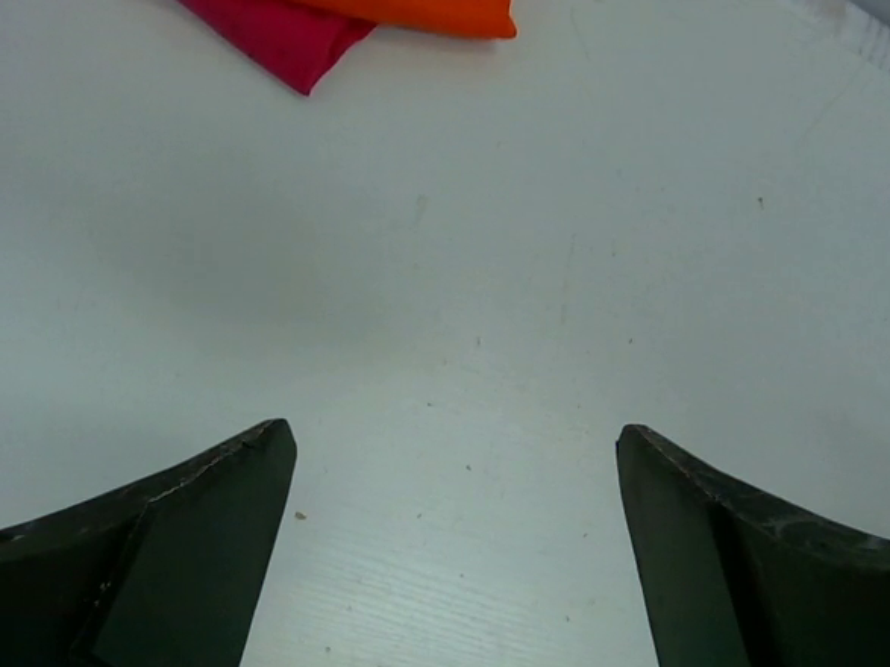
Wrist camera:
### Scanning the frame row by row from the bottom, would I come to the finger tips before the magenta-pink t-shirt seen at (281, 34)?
yes

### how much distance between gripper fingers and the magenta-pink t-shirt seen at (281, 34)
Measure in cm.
approx 30.8 centimeters

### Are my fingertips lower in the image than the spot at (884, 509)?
no

